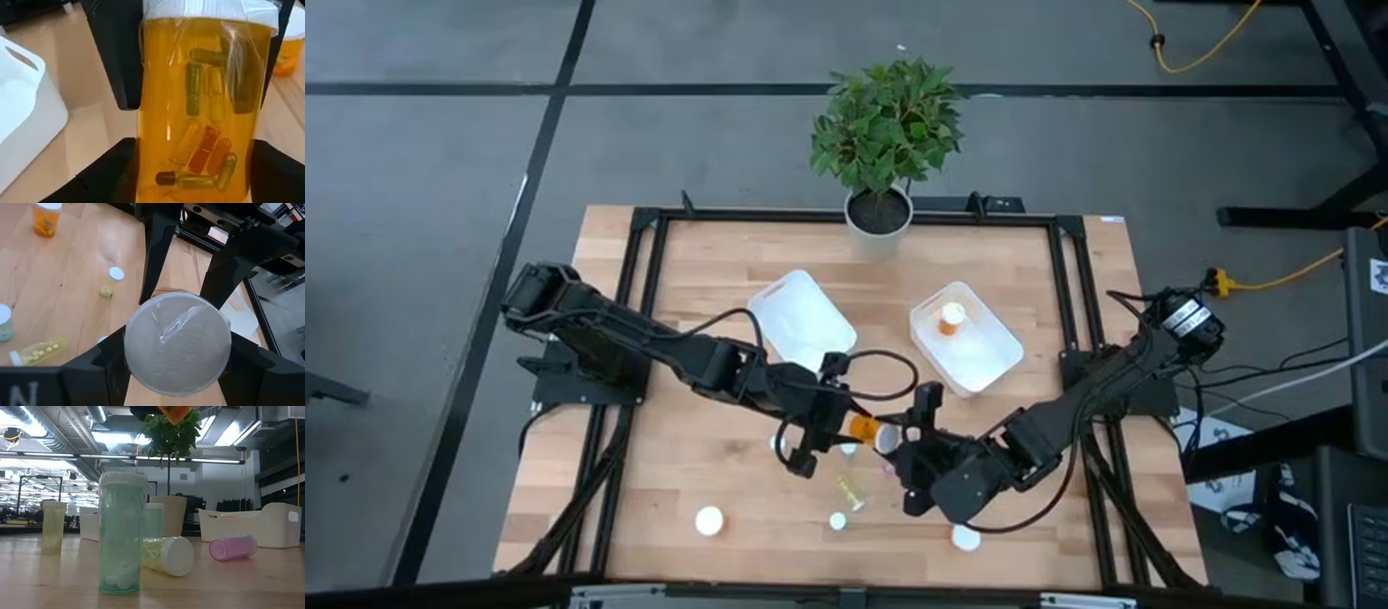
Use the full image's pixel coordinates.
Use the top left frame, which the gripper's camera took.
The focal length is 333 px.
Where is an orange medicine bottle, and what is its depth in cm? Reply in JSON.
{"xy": [195, 118], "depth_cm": 9.3}
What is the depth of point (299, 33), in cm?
31.6
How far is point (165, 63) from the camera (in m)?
0.094
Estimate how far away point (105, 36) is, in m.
0.103
